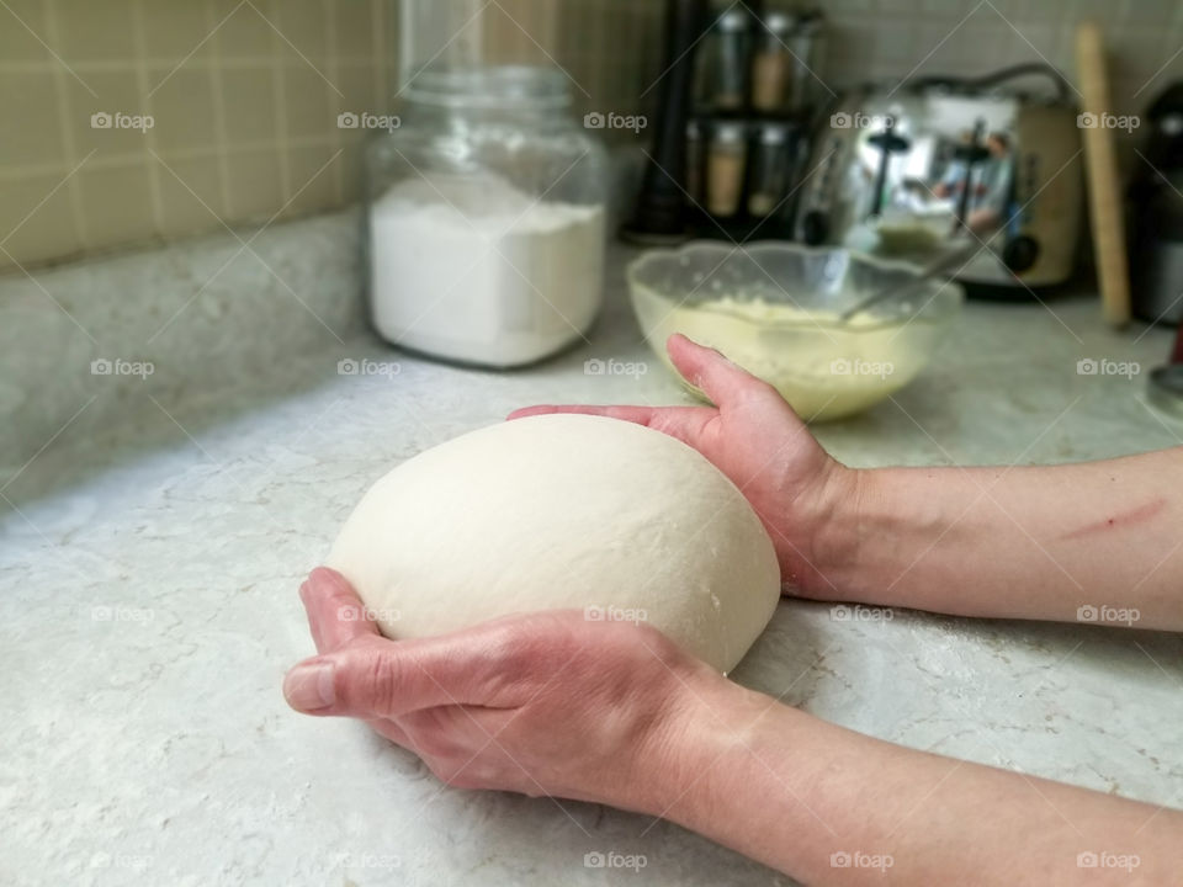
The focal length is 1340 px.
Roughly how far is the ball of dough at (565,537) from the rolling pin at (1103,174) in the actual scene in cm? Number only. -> 72.3
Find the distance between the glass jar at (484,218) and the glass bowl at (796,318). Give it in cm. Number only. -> 23.7
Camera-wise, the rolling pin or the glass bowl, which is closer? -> glass bowl
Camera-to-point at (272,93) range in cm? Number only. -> 93.5
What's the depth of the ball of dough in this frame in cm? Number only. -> 65.8
